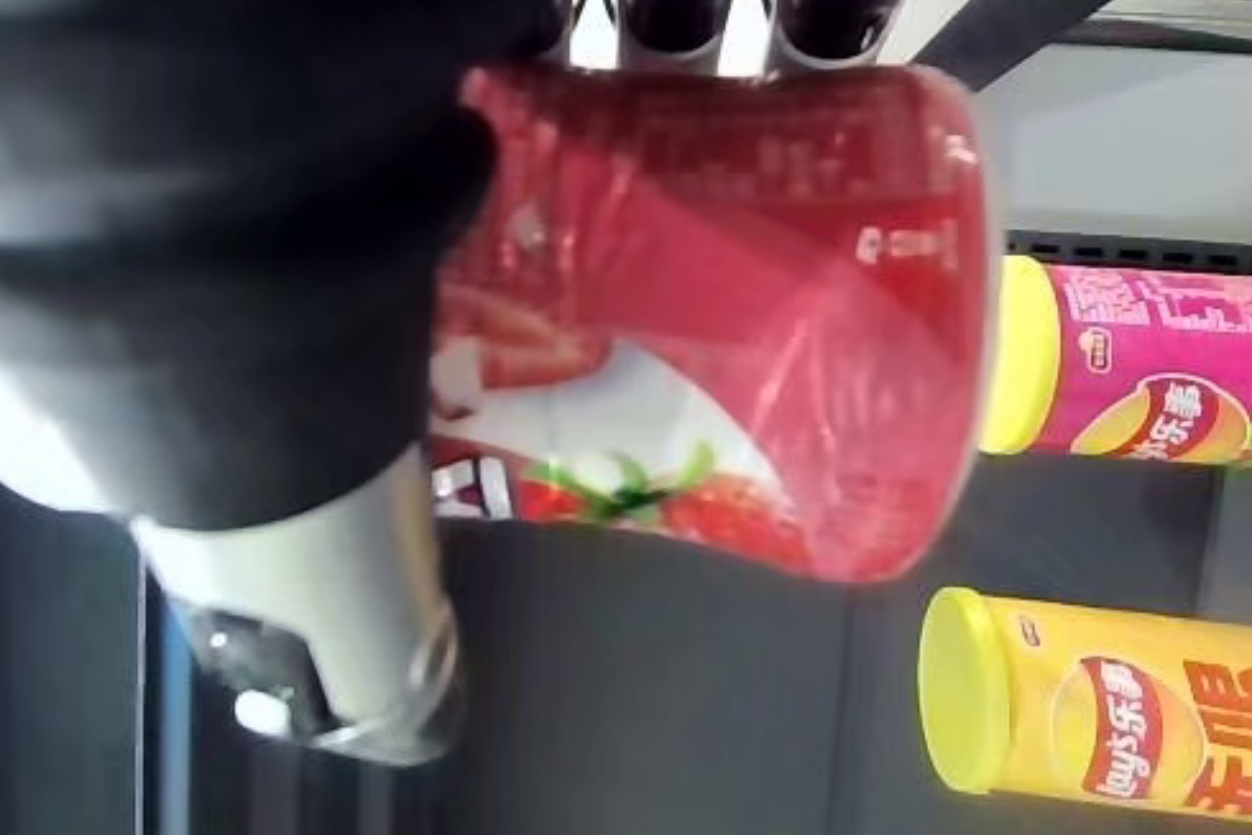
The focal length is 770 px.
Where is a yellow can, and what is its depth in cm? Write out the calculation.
Pixel: (1046, 698)
Endpoints: (1136, 804), (1155, 616)
Apparent span = √((1155 - 1136)² + (804 - 616)²) = 189 px
Real span ≈ 5.2 cm
Distance from the camera = focal length · real span / apparent span = 770 · 5.2 / 189 = 21.2 cm
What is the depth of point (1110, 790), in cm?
21.0
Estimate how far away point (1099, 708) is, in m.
0.214
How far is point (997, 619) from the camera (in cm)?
22.9
